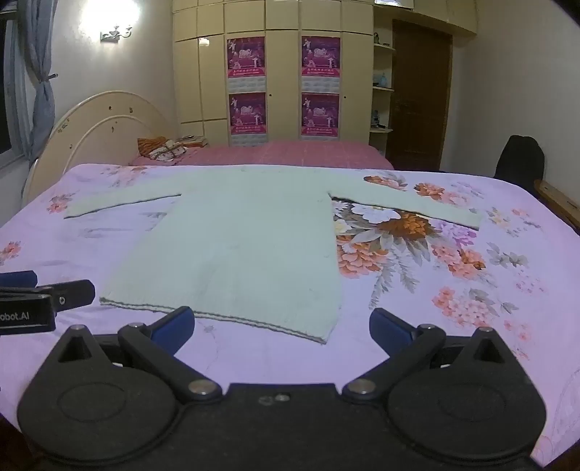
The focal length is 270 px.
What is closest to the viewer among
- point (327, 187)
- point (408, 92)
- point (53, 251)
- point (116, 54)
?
point (53, 251)

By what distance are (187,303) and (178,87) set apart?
2730 millimetres

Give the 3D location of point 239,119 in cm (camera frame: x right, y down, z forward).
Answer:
(-45.7, -130.4, 246.0)

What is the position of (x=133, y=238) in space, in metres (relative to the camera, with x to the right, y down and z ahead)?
(-0.304, -0.023, 0.481)

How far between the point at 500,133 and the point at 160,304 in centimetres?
295.4

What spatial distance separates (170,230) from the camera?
49.5 centimetres

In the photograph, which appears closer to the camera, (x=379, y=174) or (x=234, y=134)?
(x=379, y=174)

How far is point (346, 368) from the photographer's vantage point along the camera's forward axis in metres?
0.268

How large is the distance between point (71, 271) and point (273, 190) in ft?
1.572

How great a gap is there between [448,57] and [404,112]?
1.014 metres

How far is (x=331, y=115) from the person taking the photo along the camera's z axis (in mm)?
2417

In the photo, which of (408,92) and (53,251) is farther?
(408,92)

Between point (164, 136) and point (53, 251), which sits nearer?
point (53, 251)

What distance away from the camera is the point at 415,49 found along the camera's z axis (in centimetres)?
218.2

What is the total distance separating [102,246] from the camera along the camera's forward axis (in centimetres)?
45.6

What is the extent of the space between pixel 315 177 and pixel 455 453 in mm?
710

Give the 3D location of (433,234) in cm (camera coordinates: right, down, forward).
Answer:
(29.1, -3.0, 47.9)

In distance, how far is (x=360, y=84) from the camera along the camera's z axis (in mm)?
2206

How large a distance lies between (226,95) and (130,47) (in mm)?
1115

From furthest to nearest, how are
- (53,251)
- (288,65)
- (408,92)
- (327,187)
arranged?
(408,92), (288,65), (327,187), (53,251)

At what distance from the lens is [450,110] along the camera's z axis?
8.473 ft

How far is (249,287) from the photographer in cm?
37.2

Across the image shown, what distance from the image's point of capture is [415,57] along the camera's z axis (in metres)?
2.245
